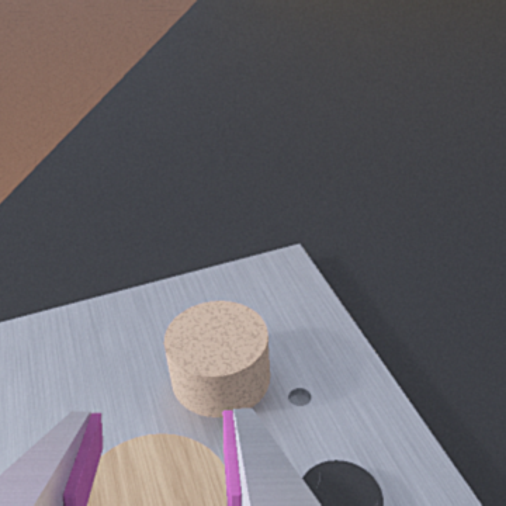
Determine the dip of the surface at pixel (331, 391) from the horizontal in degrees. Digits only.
0
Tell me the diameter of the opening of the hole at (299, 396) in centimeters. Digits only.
0.9
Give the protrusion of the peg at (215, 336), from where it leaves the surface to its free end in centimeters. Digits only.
2.4
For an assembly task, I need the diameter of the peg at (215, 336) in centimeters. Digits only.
4.1
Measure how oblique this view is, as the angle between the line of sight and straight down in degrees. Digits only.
52
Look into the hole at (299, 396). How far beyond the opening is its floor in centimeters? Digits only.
0.4
